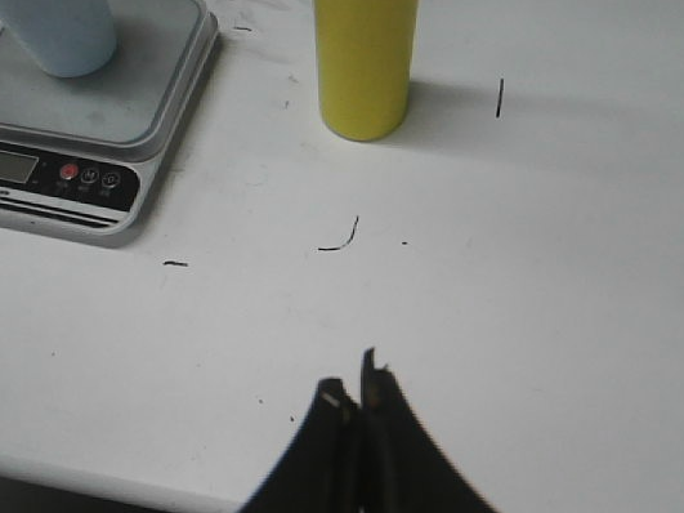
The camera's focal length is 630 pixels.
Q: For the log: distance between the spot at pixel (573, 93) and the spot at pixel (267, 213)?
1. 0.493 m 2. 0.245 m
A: 2.
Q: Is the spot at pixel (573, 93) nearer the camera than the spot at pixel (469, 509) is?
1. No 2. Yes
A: 1.
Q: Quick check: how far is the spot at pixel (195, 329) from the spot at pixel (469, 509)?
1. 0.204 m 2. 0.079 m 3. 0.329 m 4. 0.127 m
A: 3.
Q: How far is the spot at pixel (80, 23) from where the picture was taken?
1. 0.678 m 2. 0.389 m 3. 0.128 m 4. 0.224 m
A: 2.
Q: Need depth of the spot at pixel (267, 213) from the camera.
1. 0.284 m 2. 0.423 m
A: 2.
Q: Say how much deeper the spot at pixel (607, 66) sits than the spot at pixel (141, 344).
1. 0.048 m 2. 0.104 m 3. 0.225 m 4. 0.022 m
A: 2.
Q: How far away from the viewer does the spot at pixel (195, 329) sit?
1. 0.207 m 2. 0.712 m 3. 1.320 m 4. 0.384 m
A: 4.
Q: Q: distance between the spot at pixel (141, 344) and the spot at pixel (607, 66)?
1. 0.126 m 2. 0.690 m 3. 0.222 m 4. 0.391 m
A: 4.
